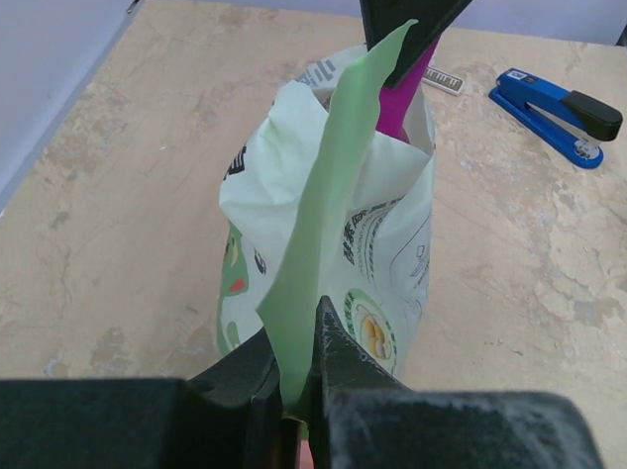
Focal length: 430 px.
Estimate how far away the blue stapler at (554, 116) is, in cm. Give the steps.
True size ≈ 14.0 cm
Endpoints: (496, 87), (604, 141)
Size in pixels = √((604 − 496)² + (141 − 87)²) = 121 px
Distance = focal length × true size / size in pixels = 430 × 14.0 / 121 = 49.8 cm
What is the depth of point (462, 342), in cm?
38.5
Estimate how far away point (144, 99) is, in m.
0.55
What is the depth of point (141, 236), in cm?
44.5
